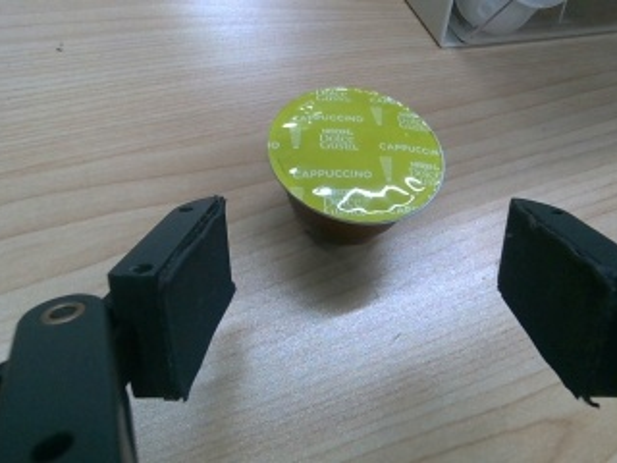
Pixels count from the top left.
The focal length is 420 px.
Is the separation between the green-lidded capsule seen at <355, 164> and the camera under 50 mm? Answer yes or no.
No
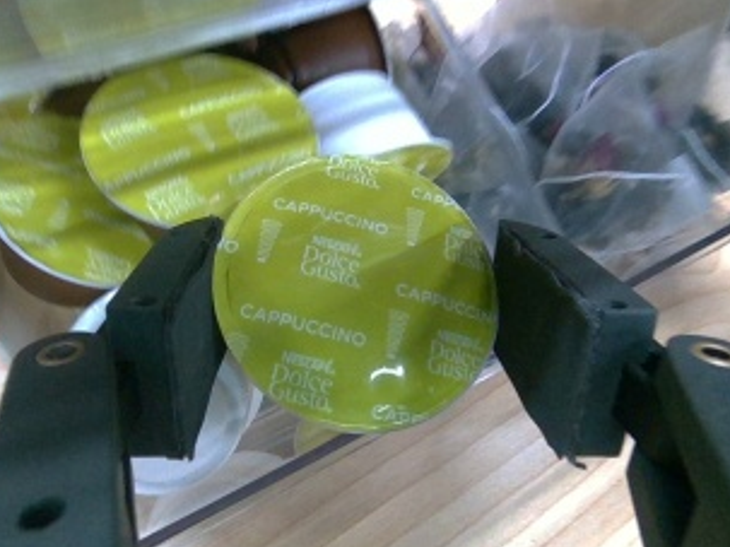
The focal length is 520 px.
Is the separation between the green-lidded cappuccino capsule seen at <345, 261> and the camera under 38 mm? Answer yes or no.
No
